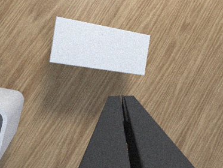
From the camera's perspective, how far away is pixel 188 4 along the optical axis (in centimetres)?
32.7

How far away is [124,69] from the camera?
0.227 m

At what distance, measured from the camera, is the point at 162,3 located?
313mm

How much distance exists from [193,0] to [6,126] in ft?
1.183

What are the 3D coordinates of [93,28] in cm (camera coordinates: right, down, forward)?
(-2.2, -6.7, 20.8)

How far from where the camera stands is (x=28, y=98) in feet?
0.900

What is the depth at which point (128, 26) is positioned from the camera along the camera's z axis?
0.302m

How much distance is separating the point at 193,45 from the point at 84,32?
23.5 cm

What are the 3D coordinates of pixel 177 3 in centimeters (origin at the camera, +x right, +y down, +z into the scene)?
(12.2, -14.8, 32.1)

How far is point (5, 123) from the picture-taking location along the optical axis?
0.616ft

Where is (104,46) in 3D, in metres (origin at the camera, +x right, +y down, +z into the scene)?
(-0.008, -0.046, 0.215)

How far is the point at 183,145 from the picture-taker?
1.207ft

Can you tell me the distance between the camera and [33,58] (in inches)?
10.51

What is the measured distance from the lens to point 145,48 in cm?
23.1
